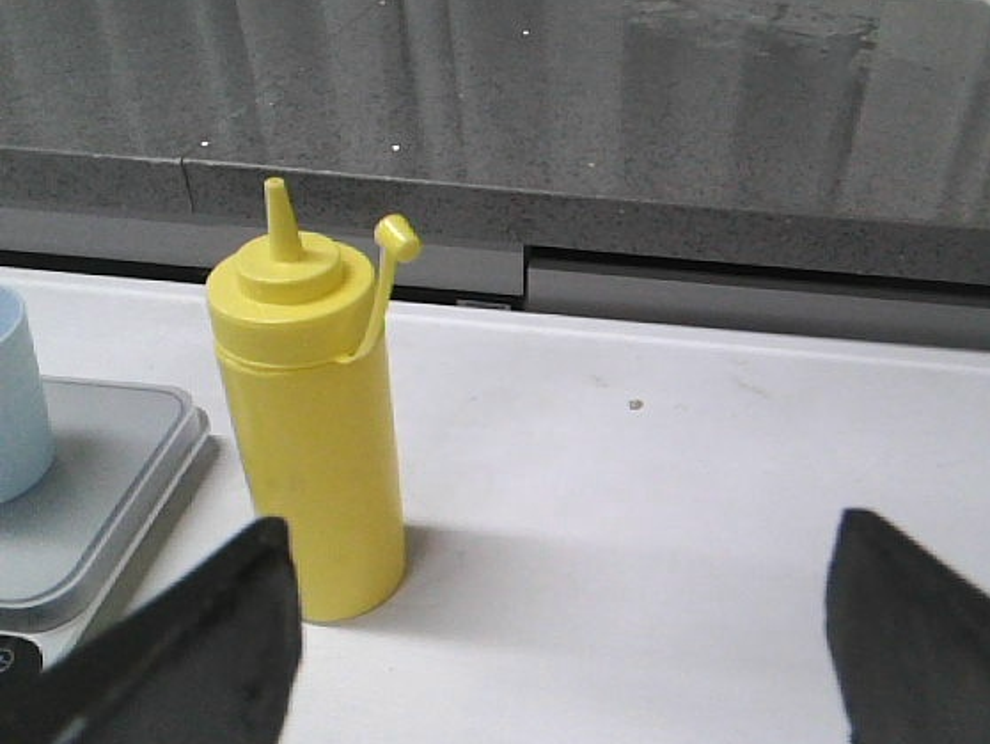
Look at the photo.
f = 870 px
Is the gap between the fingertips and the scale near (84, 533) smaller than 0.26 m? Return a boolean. False
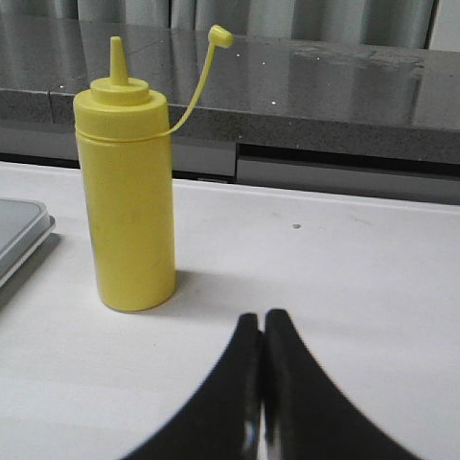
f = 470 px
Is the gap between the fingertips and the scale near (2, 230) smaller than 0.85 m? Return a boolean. True
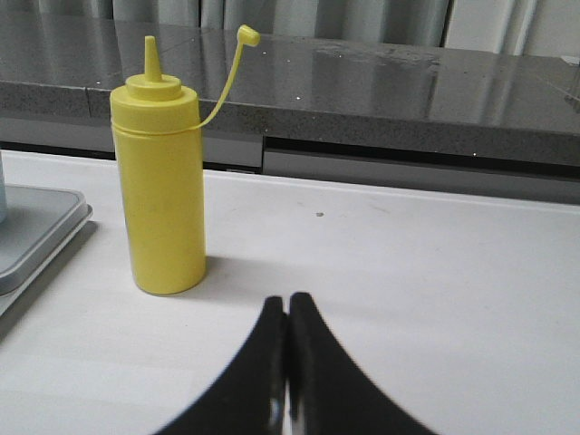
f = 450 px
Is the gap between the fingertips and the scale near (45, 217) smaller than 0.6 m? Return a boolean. True
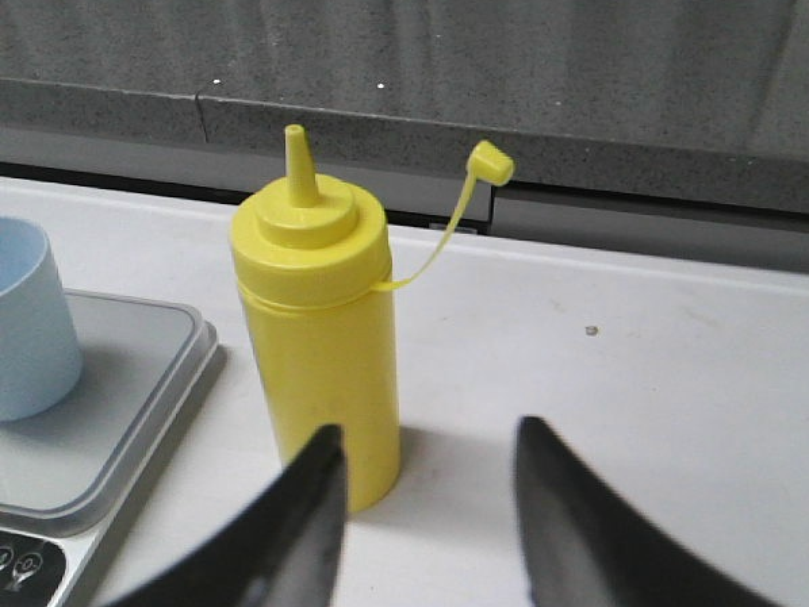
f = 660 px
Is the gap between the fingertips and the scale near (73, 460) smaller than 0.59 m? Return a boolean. True
